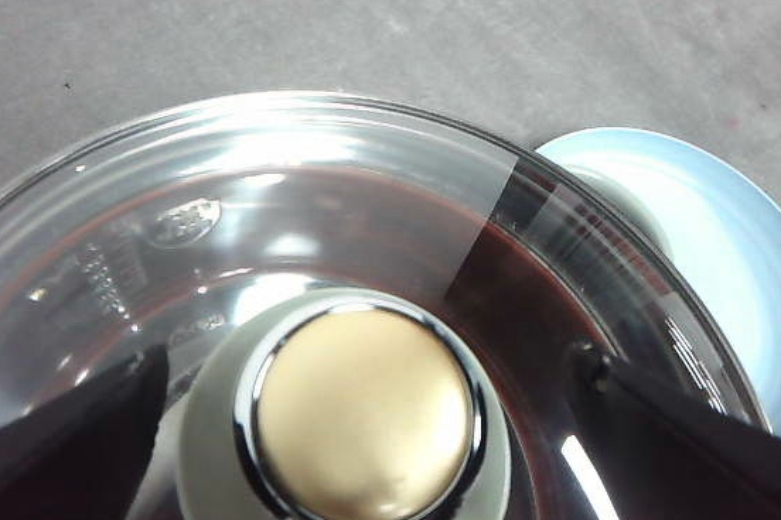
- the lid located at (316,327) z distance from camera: 5 inches
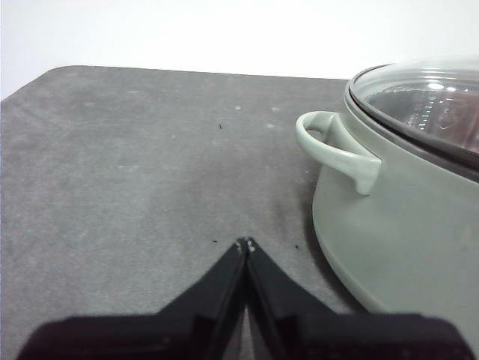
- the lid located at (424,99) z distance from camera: 12 inches
